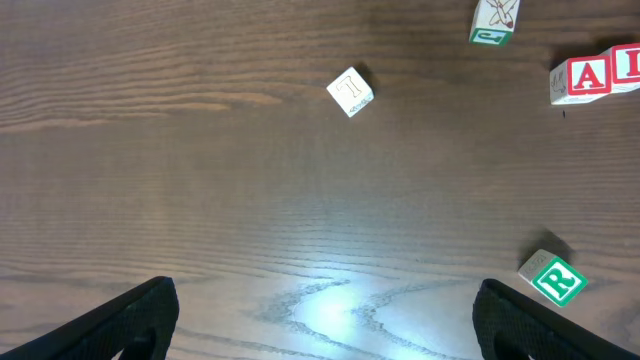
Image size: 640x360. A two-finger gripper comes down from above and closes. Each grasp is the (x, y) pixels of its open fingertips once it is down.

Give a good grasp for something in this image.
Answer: [[331, 113], [374, 78]]

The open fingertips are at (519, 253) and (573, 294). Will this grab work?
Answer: Yes

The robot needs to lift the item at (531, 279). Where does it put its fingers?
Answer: [[524, 293], [567, 254]]

